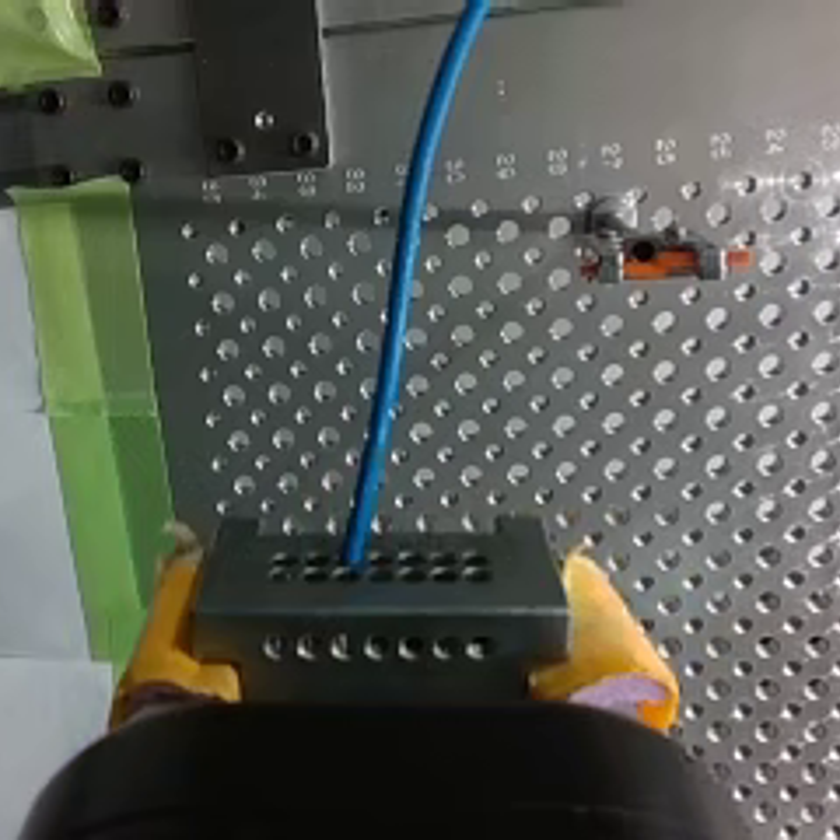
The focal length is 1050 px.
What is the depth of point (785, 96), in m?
0.393
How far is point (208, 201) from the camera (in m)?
0.431
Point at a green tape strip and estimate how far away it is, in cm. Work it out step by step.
Location: (75, 218)
Opposite edges: (53, 429), (157, 412)
Size in the image = √((157 - 53)² + (429 - 412)²) = 105 px
Actual size ≈ 4.8 cm
Depth = focal length × actual size / size in the image = 1050 × 4.8 / 105 = 48.0 cm
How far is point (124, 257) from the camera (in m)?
0.442
